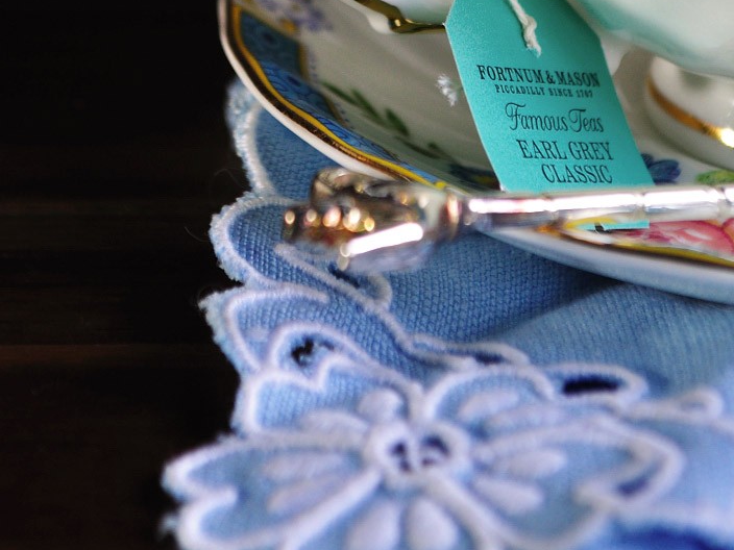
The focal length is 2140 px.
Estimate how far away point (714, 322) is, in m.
0.229
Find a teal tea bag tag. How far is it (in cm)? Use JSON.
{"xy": [541, 96], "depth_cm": 25.7}
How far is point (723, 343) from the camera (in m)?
0.225
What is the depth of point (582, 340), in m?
0.228
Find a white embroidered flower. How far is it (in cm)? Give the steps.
Position in the image: (411, 479)
Edge pixels: (181, 486), (667, 464)
Apparent size = √((667 - 181)² + (486 - 464)²) = 486 px
Real size ≈ 4.7 cm
Depth = focal length × real size / apparent size = 2140 × 4.7 / 486 = 20.7 cm
